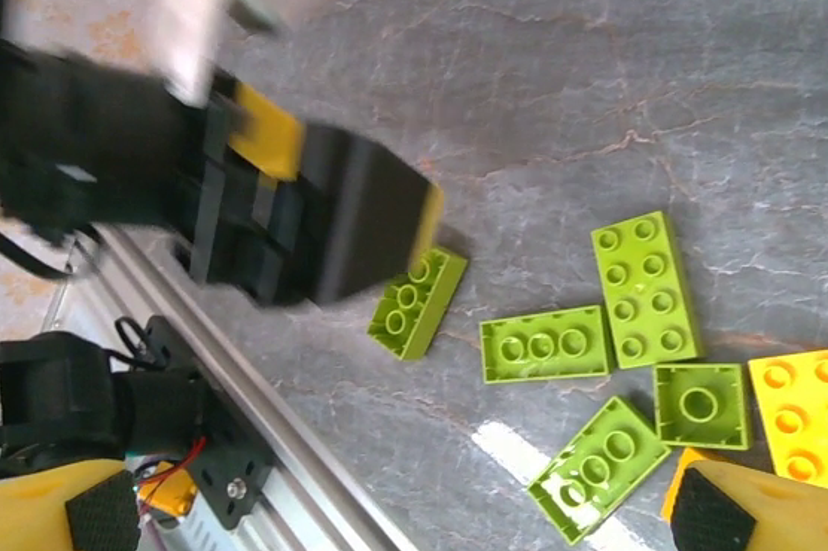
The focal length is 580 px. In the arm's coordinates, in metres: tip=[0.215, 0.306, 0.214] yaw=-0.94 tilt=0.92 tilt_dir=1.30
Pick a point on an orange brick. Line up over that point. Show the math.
Orange brick: at (821, 414)
Where the gripper would land: (692, 430)
Error right in the picture ≈ 0.043 m
Error up in the picture ≈ 0.007 m
Picture right, in the arm's axes = (cos(yaw), sin(yaw)) = (cos(-0.94), sin(-0.94)) = (0.590, -0.808)
Picture up, in the arm's axes = (-sin(yaw), cos(yaw)) = (0.808, 0.590)
Move = error right × picture right + error up × picture up = 0.043 × (0.590, -0.808) + 0.007 × (0.808, 0.590) = (0.031, -0.031) m
Target = tip + move = (0.215, 0.306) + (0.031, -0.031) = (0.246, 0.275) m
Length of the move = √(0.031² + (-0.031)²) = 0.044 m
Already lined up (within 0.02 m)? 0.044 ≥ 0.02, so no
